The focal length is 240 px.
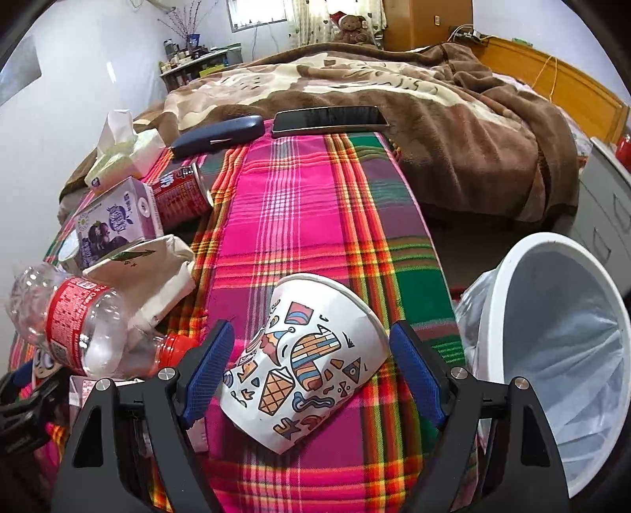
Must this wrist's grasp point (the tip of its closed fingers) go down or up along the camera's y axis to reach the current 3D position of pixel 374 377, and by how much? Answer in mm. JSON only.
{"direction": "down", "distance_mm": 24}

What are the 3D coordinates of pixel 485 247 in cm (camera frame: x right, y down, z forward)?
(48.8, -4.1, 54.6)

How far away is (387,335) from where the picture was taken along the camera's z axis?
0.127 m

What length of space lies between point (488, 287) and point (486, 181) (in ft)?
1.358

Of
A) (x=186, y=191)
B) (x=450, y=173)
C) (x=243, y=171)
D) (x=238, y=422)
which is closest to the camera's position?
(x=238, y=422)

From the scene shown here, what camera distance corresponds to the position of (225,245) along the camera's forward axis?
7.16 inches

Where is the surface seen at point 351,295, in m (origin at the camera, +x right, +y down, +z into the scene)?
(0.019, 0.015, 0.110)

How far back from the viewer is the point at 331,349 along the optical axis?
0.323 ft

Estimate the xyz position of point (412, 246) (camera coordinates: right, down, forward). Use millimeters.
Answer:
(73, -11, 162)

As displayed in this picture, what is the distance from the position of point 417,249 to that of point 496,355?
91mm

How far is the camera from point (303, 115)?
0.305m

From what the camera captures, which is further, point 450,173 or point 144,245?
point 450,173

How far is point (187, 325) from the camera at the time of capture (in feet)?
0.475

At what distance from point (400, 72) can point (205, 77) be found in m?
1.162

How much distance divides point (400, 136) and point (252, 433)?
54.0 cm

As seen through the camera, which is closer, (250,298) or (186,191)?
(250,298)

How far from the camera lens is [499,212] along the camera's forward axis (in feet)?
1.606

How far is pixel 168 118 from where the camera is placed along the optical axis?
0.490m

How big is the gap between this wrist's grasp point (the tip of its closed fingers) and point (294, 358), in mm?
36

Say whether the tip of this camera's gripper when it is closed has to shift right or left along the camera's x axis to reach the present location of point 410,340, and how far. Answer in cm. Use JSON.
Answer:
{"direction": "right", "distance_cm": 4.1}

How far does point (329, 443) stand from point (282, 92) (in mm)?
614

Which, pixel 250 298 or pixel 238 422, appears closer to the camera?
pixel 238 422

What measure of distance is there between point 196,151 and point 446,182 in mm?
489

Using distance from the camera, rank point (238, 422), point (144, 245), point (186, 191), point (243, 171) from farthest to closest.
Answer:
point (243, 171)
point (186, 191)
point (144, 245)
point (238, 422)

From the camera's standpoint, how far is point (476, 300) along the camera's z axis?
18.0 centimetres

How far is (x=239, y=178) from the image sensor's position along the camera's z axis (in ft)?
0.772

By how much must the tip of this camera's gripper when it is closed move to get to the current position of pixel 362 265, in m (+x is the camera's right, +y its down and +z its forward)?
(0.034, -0.034, 0.028)
